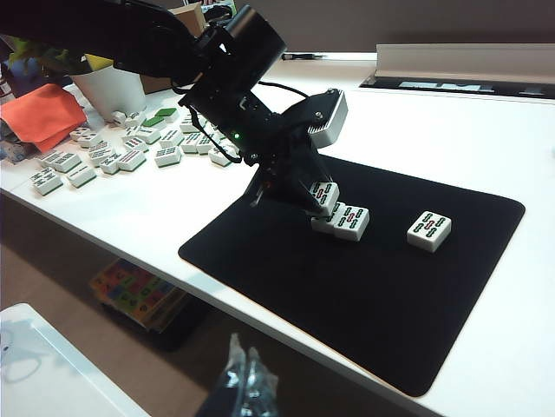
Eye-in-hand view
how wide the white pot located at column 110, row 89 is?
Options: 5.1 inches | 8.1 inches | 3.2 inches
5.1 inches

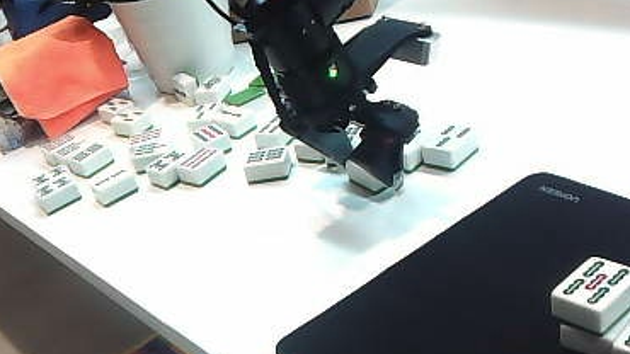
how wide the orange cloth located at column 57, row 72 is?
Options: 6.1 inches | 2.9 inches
6.1 inches

